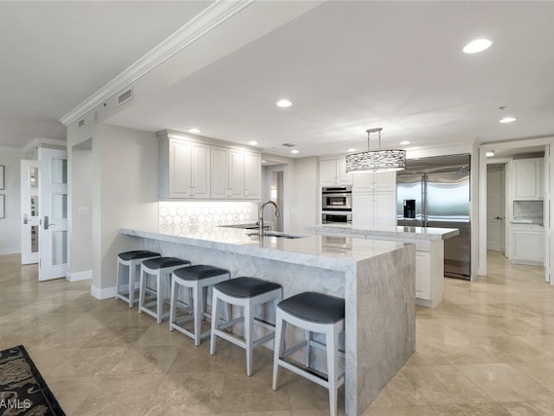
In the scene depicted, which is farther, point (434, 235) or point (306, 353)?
point (434, 235)

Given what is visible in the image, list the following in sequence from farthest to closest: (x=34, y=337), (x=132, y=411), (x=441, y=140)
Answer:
(x=441, y=140)
(x=34, y=337)
(x=132, y=411)

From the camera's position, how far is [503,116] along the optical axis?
12.2ft

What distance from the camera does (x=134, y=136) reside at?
4.27 m

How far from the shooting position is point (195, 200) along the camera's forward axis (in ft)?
15.7

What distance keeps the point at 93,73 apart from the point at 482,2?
11.0 ft

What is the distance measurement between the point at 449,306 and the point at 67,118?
594 cm

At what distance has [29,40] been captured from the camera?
249 cm

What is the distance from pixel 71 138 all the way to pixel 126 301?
271 cm

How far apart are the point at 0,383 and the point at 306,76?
321 cm

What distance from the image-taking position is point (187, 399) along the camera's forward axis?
1926 millimetres

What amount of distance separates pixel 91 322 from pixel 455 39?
4.07 meters

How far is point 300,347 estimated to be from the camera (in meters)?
2.24

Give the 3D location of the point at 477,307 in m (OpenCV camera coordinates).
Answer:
(2.44, 1.21, 3.69)

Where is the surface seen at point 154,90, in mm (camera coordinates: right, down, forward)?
(-1171, -1123, 2875)

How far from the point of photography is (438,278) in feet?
12.5

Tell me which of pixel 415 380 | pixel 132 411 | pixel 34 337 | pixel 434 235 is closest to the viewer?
pixel 132 411

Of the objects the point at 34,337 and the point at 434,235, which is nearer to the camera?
the point at 34,337

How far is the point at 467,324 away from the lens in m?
3.16

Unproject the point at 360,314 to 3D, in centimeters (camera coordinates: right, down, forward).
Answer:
(50, 63, 181)

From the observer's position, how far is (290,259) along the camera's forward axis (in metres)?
2.03

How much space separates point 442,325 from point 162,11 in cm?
376

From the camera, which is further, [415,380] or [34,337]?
[34,337]
